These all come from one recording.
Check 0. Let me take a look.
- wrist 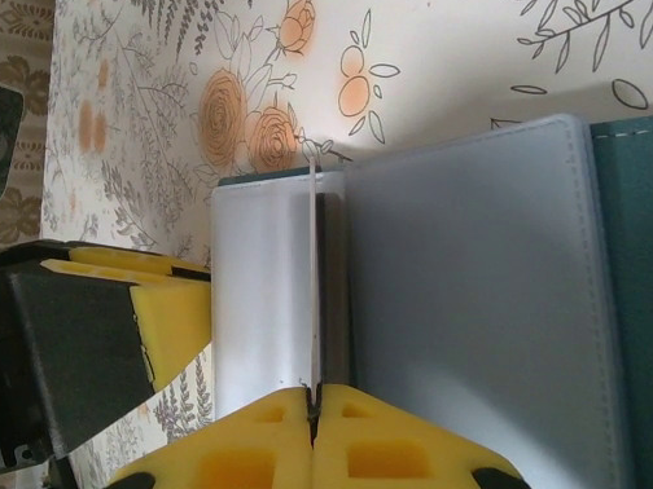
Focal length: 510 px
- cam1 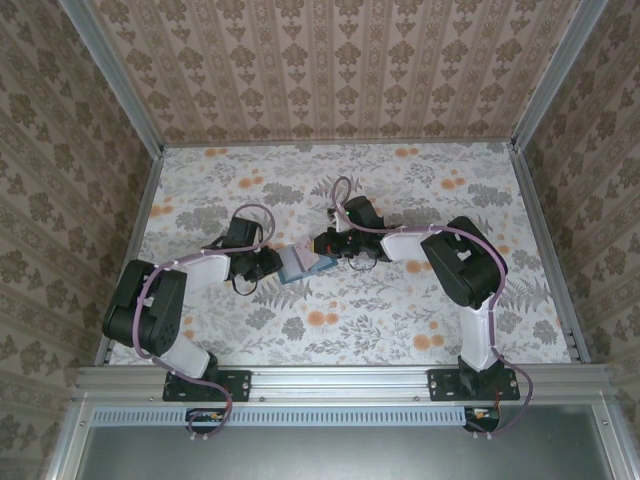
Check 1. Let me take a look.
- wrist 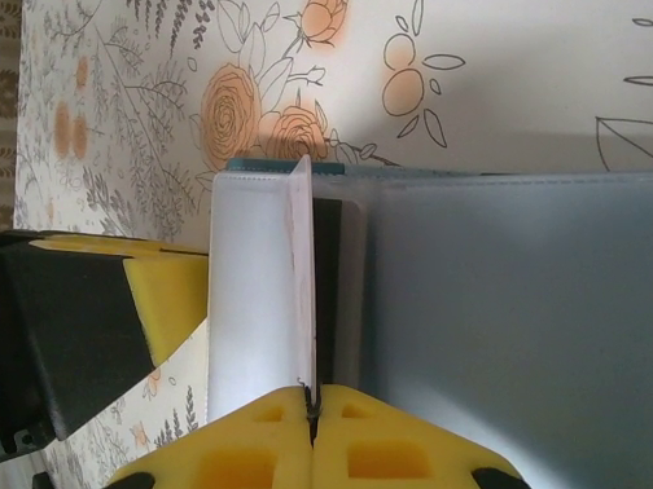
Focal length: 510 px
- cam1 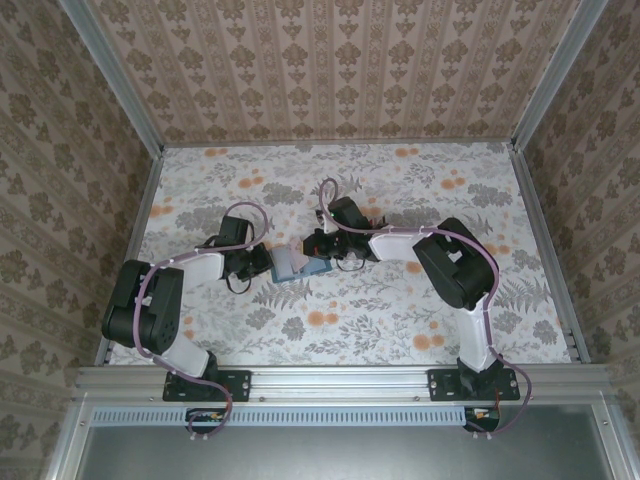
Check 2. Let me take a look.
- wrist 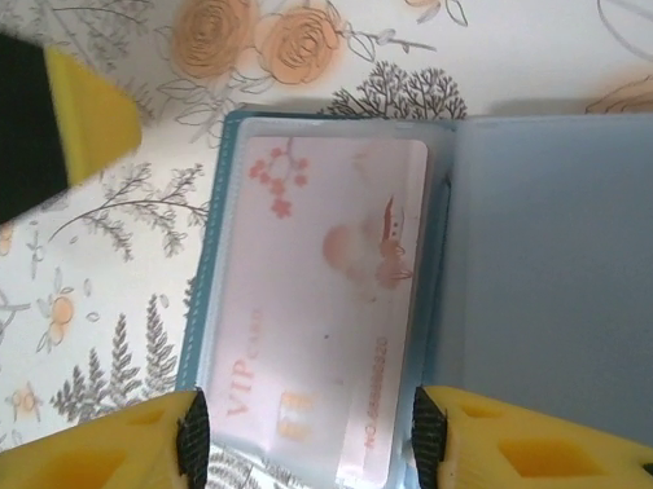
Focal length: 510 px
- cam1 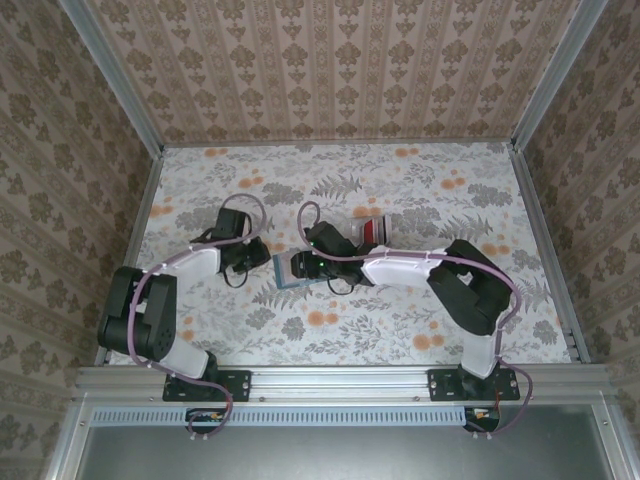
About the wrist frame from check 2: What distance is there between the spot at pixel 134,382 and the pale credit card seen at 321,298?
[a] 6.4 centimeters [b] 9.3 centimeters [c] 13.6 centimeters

b

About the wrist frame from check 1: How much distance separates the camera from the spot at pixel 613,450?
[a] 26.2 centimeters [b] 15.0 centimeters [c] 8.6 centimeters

c

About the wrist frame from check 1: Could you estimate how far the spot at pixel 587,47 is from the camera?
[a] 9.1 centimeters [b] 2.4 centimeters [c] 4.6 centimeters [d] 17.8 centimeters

a

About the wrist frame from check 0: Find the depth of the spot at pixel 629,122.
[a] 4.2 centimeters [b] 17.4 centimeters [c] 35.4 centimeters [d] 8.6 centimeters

d

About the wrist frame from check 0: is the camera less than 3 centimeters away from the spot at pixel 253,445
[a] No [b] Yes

a

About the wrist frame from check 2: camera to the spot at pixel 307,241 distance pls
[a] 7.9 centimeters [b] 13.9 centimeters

b

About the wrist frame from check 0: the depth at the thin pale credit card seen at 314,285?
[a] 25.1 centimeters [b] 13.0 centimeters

b

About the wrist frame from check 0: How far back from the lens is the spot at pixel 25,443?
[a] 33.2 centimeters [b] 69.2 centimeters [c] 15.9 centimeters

c

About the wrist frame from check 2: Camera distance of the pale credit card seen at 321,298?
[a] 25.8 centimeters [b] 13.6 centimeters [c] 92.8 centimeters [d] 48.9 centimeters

b

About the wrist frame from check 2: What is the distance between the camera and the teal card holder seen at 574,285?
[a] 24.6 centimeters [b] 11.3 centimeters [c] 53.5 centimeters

b

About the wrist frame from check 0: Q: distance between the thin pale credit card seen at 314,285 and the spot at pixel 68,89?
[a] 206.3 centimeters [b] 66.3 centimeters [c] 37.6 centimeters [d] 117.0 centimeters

c

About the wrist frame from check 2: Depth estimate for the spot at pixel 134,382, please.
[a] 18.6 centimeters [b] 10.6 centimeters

a

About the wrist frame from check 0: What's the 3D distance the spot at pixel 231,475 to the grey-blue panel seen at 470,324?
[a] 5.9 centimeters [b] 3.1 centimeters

a

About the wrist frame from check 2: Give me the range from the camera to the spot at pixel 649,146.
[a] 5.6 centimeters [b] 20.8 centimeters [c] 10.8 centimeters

c

